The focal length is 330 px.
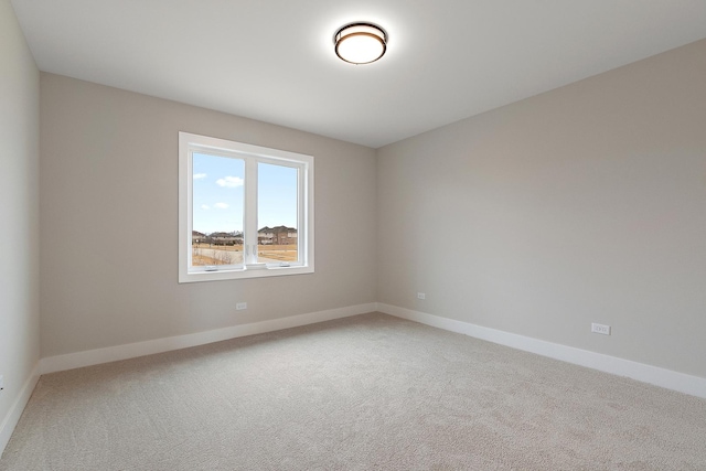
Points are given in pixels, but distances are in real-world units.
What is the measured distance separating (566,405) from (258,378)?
2436 millimetres

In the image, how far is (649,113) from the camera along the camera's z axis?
9.33 ft

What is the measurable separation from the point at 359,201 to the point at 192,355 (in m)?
3.20

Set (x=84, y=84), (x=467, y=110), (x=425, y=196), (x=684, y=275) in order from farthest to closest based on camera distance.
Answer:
(x=425, y=196) → (x=467, y=110) → (x=84, y=84) → (x=684, y=275)

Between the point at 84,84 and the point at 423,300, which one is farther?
the point at 423,300

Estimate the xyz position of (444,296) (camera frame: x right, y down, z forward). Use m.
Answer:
(1.24, 0.83, 4.53)

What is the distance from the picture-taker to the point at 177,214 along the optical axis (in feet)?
12.1

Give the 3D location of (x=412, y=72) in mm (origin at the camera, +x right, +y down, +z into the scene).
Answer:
(553, -1530, 3102)

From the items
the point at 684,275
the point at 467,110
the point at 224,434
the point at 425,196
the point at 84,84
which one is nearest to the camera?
the point at 224,434

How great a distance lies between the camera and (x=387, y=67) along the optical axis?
302cm

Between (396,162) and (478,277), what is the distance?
2225 millimetres

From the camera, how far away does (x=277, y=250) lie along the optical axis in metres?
4.66

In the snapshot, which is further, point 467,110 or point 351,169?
point 351,169

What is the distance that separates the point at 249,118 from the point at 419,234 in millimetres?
2819

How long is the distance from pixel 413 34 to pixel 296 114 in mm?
1965

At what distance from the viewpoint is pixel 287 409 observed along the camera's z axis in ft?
7.79

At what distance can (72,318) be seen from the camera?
3.12 meters

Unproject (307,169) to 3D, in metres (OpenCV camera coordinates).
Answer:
(-0.67, -0.97, 4.84)

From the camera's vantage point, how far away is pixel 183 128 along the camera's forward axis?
3748mm

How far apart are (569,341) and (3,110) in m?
4.83

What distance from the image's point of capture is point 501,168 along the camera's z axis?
3.92 metres

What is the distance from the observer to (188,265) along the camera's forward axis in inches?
150

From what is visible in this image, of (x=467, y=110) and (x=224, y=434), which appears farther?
(x=467, y=110)
